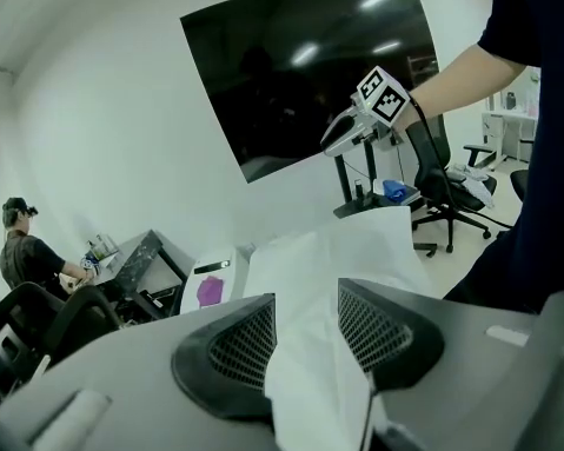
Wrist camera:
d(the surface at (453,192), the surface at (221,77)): 145 cm.
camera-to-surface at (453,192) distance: 85 cm.
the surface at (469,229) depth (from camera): 102 cm.
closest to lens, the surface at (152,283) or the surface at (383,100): The surface at (383,100).
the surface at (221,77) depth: 49 cm.
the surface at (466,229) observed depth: 104 cm.
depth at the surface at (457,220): 114 cm.
